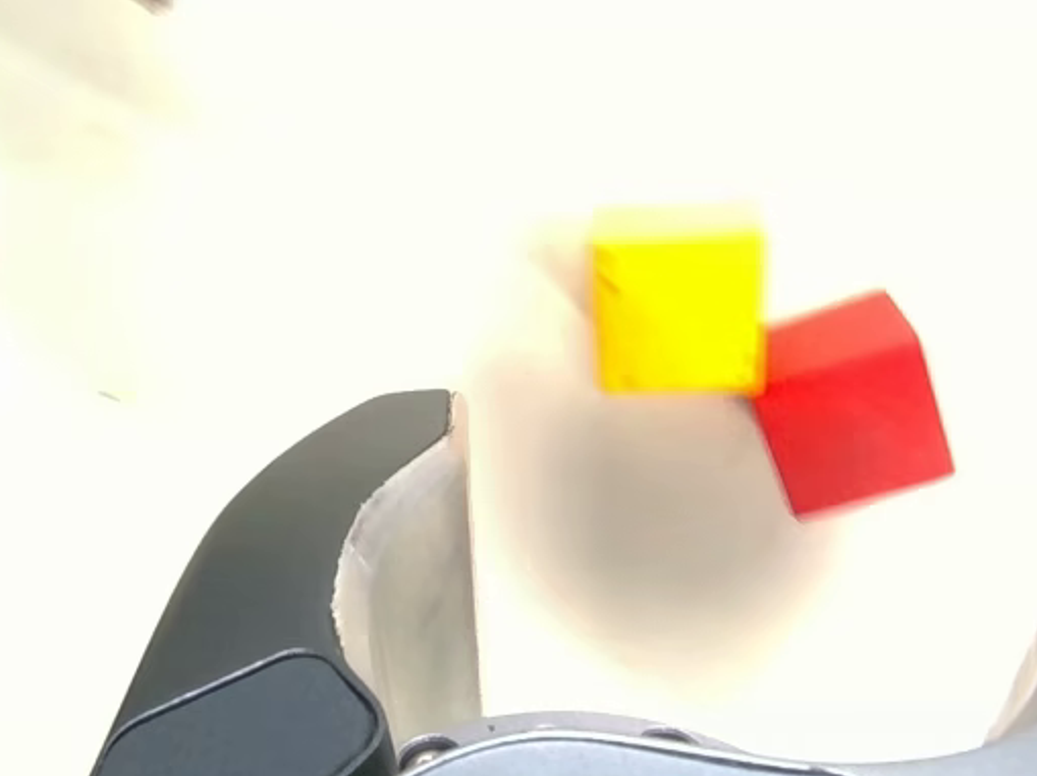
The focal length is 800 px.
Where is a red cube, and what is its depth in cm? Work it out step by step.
Pixel: (850, 420)
Opposite edges: (819, 312), (871, 496)
Size in pixels = √((871 - 819)² + (496 - 312)²) = 191 px
Real size ≈ 5.1 cm
Distance = focal length · real size / size in pixels = 800 · 5.1 / 191 = 21.4 cm
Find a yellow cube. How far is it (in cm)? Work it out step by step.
Pixel: (677, 269)
Opposite edges: (595, 301), (760, 301)
Size in pixels = 760 - 595 = 165 px
Real size ≈ 3.8 cm
Distance = focal length · real size / size in pixels = 800 · 3.8 / 165 = 18.4 cm
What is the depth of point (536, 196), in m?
0.223
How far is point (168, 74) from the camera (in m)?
0.227
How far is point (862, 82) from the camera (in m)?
0.192
